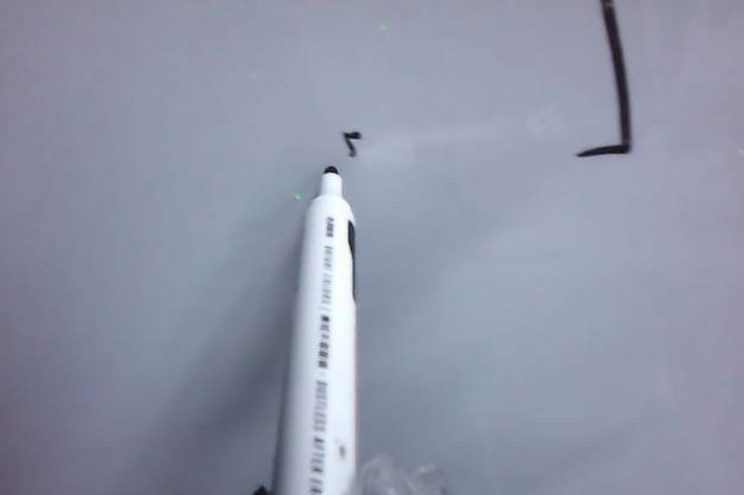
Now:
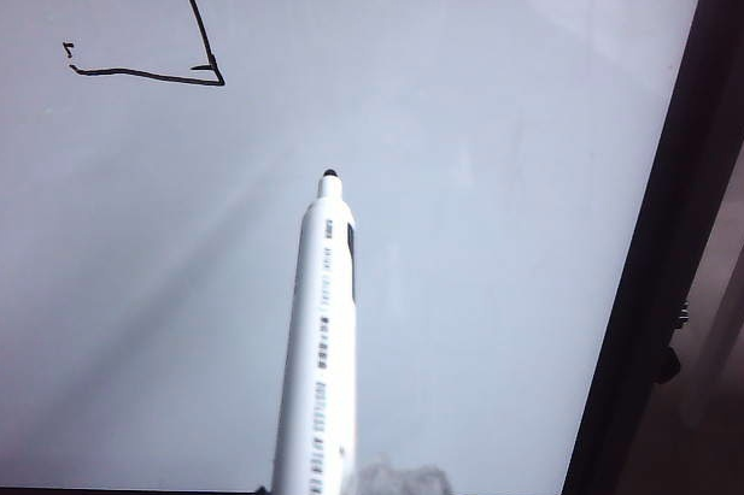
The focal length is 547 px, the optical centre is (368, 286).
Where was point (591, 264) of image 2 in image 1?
out of view
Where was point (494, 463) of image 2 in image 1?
out of view
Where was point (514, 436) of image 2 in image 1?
out of view
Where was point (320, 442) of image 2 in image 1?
moved
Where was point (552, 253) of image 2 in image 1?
out of view
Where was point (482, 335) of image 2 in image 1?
out of view
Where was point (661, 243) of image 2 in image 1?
out of view
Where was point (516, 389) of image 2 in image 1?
out of view
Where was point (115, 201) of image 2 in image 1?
[396, 361]
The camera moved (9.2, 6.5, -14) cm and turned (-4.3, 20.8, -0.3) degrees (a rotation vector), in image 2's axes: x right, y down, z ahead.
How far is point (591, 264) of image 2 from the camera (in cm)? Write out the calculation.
In image 1: out of view, so can't triangulate
Depth: about 35.7 cm
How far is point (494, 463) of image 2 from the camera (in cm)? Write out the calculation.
In image 1: out of view, so can't triangulate
Depth: about 49.3 cm
